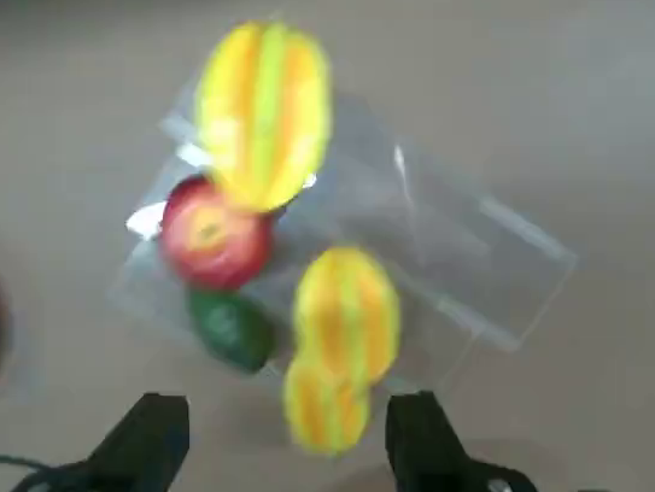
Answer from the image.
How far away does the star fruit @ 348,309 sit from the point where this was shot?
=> ~308 millimetres
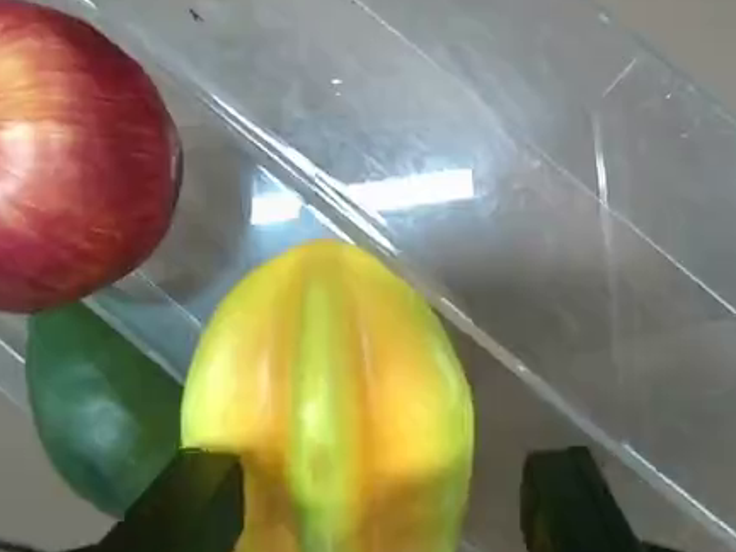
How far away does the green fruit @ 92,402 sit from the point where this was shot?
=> ~234 millimetres
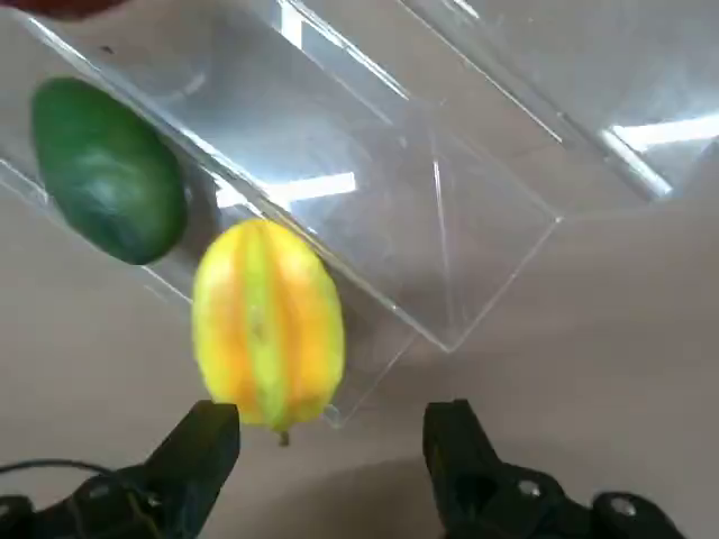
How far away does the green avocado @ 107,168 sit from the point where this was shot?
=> ~185 millimetres
